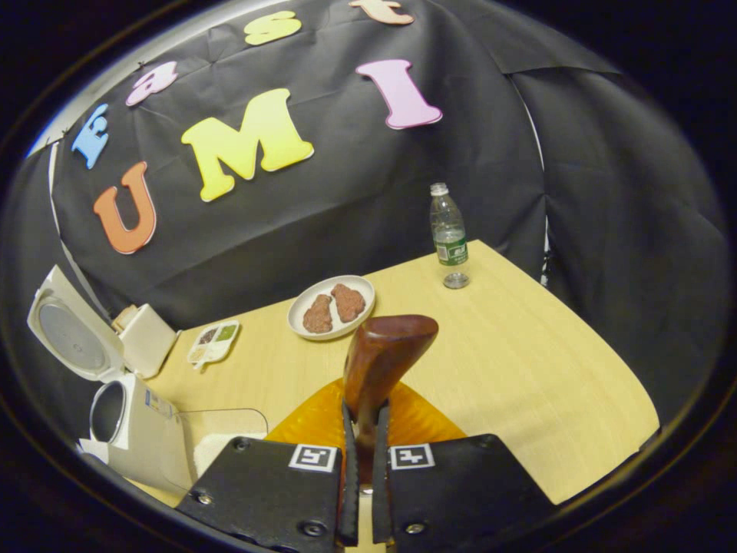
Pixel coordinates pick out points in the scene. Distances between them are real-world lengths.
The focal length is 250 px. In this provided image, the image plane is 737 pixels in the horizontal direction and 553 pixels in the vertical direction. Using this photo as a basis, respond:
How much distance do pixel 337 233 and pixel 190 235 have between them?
0.470 m

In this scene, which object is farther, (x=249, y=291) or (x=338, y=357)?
(x=249, y=291)

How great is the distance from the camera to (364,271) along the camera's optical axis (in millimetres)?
742

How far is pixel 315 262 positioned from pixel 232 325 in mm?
315

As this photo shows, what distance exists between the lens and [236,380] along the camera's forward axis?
0.406 m

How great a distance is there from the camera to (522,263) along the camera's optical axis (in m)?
0.802

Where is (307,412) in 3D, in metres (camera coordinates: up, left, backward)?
(-0.072, 0.028, -0.096)

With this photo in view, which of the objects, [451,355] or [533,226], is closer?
[451,355]

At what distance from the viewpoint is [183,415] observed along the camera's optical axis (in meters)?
0.325

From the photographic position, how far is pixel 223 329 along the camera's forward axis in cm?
57.1

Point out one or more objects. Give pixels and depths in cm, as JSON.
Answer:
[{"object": "wooden spoon", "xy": [379, 361], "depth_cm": 8.1}]

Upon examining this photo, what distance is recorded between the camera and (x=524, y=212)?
707mm

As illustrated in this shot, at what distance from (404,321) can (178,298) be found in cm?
89.9

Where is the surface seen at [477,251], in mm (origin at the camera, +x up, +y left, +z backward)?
(70, -269, -562)

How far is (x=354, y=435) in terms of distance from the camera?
7.9 centimetres

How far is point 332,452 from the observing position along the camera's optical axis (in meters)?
0.061

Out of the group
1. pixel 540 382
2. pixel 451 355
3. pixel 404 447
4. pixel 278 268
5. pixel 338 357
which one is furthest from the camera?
pixel 278 268

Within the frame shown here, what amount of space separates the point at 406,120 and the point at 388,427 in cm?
74.5
